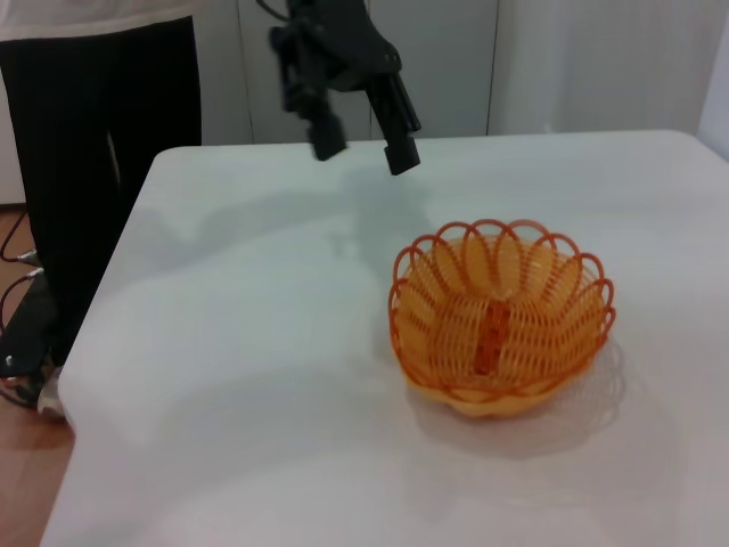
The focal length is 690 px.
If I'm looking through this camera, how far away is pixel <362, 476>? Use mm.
around 375 millimeters

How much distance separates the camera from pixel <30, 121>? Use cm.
around 111.4 centimeters

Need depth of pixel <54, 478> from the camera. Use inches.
around 50.3 inches

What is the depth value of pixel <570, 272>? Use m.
around 0.484 meters

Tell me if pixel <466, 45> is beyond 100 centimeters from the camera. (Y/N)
Y

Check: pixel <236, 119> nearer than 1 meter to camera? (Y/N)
N

